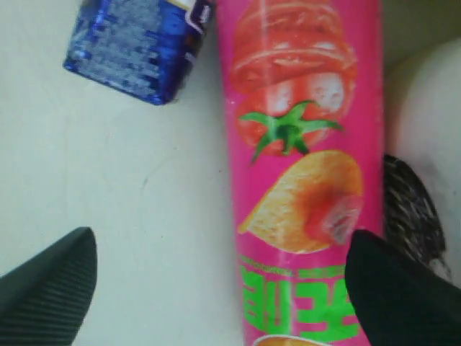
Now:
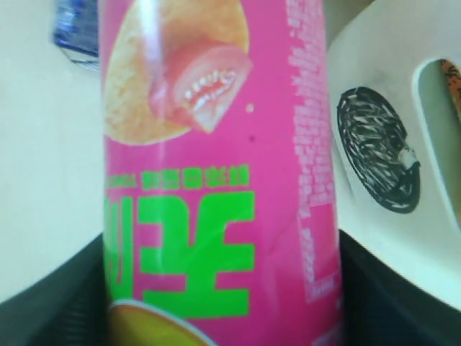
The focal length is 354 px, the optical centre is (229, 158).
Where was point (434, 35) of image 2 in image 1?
out of view
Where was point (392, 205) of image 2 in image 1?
hidden
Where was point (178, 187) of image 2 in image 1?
moved
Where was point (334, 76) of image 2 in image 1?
hidden
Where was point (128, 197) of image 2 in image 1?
moved
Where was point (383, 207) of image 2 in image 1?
hidden
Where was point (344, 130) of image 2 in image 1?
hidden
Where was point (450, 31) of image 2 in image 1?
out of view
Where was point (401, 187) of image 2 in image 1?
hidden
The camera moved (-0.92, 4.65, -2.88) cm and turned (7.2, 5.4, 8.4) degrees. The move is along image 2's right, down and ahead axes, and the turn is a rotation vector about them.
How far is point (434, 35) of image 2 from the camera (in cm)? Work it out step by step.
Match in image 1: out of view, so can't triangulate
Depth ≈ 12.3 cm
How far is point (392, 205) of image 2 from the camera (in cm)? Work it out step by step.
Match in image 1: hidden, so can't triangulate
Depth ≈ 18.9 cm
